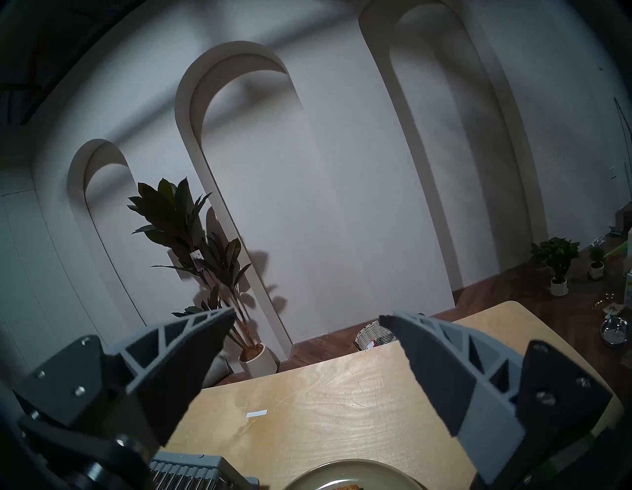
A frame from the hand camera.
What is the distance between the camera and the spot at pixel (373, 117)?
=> 1.36 meters.
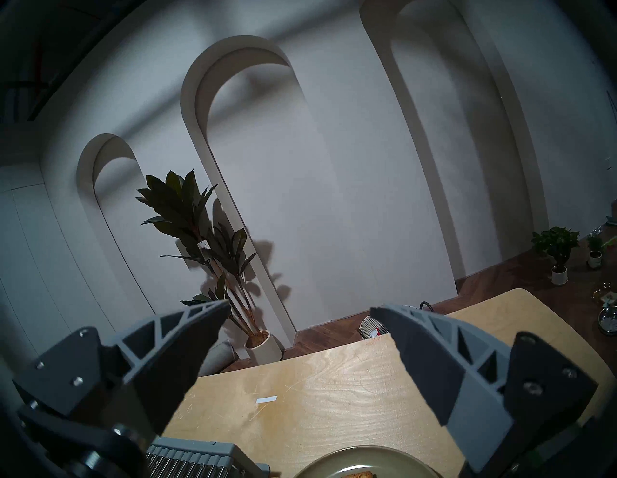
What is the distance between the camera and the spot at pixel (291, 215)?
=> 1.75 meters.
